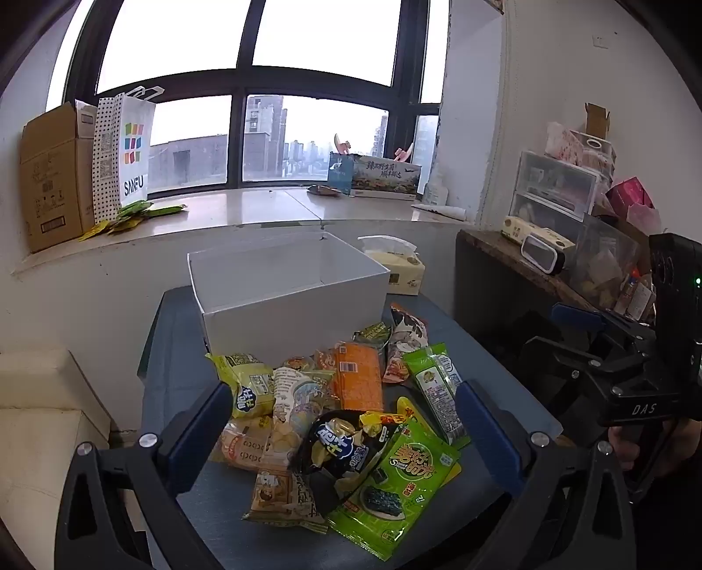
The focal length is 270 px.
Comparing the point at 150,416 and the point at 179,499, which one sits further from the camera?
the point at 150,416

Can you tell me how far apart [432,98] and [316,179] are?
0.673m

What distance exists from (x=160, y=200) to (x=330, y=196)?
649 mm

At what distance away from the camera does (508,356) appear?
127.1 cm

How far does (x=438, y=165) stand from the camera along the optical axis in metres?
0.914

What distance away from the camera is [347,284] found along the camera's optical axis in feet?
1.257

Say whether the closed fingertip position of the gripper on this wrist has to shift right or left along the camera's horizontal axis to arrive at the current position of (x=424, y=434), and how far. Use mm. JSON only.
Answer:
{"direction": "right", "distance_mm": 87}

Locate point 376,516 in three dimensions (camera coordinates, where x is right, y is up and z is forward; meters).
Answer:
(0.029, -0.205, 0.199)

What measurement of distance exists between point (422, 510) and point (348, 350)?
21.9 centimetres

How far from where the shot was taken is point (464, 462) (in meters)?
0.272

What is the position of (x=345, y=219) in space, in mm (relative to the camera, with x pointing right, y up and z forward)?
(0, 206, 639)

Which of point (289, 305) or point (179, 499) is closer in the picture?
point (179, 499)

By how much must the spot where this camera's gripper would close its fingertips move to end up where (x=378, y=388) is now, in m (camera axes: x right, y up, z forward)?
(0.041, -0.073, 0.200)

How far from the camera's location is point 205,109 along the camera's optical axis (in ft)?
2.456

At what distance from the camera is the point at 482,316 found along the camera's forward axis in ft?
3.792

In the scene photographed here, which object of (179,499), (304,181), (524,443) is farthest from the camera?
(304,181)

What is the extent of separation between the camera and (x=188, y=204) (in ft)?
2.293

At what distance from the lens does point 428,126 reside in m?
0.975

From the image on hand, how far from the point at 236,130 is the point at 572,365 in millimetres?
1162

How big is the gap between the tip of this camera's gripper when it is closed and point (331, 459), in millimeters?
138

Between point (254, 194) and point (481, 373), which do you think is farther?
point (254, 194)

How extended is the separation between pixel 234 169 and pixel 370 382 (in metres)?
0.997

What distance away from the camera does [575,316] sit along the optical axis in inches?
7.26

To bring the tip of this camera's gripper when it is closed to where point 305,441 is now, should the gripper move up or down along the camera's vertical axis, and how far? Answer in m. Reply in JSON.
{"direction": "down", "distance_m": 0.094}

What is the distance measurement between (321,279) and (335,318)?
21.5 cm

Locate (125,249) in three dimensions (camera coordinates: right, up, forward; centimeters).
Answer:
(-48.2, 11.9, 43.5)

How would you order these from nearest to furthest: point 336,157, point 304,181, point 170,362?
point 170,362
point 336,157
point 304,181
